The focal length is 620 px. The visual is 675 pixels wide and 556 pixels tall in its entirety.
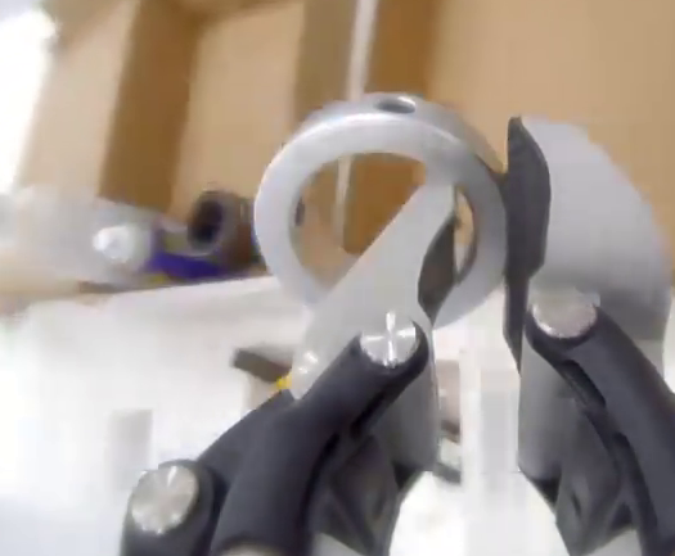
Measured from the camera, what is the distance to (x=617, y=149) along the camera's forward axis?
0.36 metres

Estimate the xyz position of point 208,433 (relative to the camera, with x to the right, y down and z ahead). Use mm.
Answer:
(-99, 121, 548)

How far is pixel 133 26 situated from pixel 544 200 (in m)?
0.60

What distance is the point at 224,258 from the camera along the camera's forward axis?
480 mm

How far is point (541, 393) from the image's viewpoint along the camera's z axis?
8.6 centimetres

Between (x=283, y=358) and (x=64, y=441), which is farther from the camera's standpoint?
(x=64, y=441)

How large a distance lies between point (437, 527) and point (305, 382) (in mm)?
354

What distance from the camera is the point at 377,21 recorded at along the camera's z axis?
0.42 metres

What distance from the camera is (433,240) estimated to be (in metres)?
0.11

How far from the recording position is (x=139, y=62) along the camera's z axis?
0.61 m

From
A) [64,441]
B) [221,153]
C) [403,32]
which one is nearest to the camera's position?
[403,32]

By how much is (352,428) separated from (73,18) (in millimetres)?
773

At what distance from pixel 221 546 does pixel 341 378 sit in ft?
0.08

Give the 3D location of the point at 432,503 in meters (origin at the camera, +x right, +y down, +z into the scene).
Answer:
(0.059, 0.143, 0.410)

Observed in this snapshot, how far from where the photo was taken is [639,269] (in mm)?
88

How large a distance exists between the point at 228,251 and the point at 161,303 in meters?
0.05

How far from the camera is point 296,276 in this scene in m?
0.14

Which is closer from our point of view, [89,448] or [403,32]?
[403,32]

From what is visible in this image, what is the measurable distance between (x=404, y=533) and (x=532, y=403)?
1.188 feet

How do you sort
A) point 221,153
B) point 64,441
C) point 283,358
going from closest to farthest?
point 283,358, point 221,153, point 64,441

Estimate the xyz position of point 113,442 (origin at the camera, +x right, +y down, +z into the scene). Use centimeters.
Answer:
(-14.8, 11.0, 48.4)

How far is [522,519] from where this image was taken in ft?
1.22
